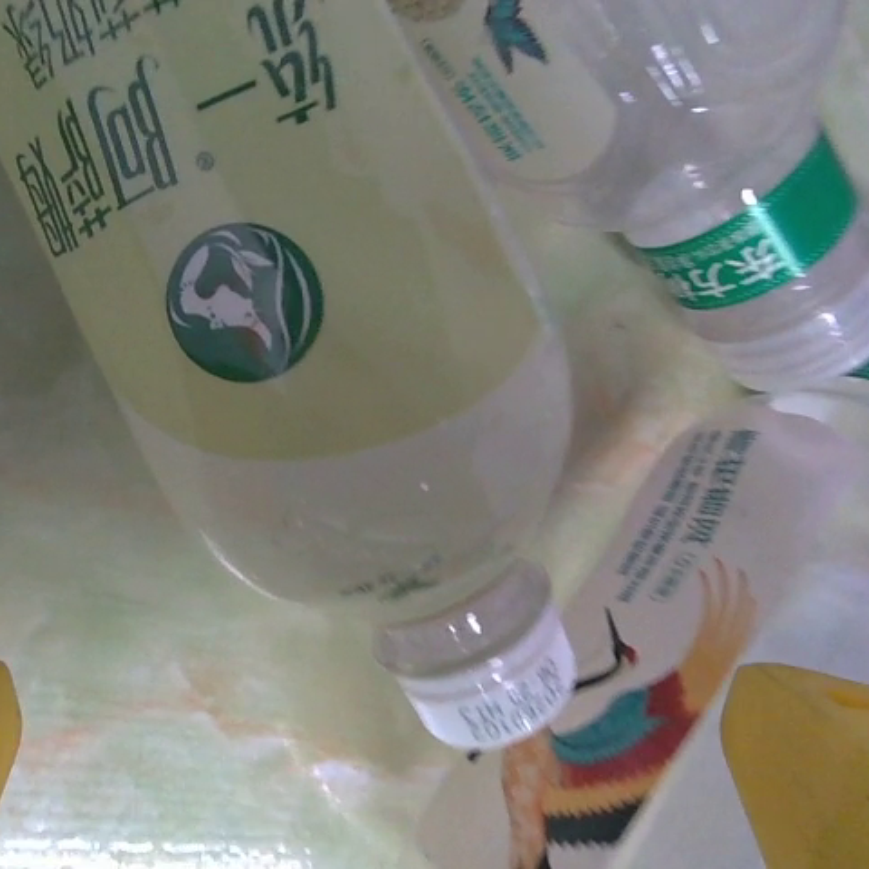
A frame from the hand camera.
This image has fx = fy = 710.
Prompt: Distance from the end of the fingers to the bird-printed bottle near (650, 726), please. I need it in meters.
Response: 0.056 m

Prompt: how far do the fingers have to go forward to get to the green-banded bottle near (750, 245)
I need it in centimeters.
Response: 6.8 cm

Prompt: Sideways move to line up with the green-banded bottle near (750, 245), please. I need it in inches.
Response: Right: 2.8 in

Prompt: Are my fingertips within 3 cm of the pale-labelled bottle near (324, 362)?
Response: No

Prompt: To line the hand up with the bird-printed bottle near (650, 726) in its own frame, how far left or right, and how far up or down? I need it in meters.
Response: Right: 0.047 m / down: 0.028 m

